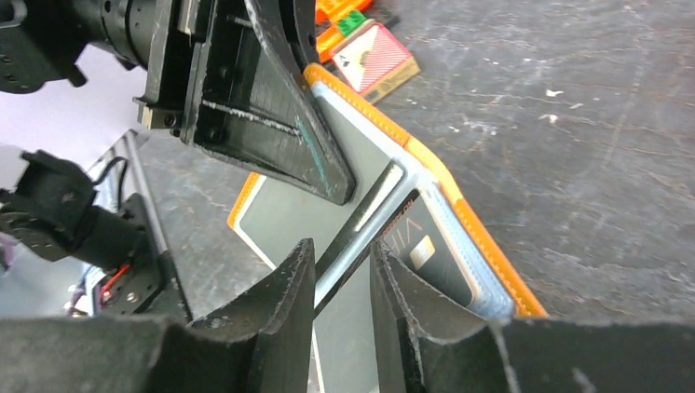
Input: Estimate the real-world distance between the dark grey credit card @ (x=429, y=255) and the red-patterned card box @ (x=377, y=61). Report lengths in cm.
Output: Around 30.4 centimeters.
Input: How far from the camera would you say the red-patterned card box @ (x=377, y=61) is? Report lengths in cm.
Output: Around 40.8 centimeters.
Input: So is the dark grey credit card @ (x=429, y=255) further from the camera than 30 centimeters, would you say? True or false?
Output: False.
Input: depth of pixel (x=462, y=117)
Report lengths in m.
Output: Around 0.338 meters.
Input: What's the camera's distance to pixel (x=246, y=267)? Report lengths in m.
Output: Around 0.377 meters.
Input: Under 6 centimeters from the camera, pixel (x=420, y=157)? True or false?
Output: False.
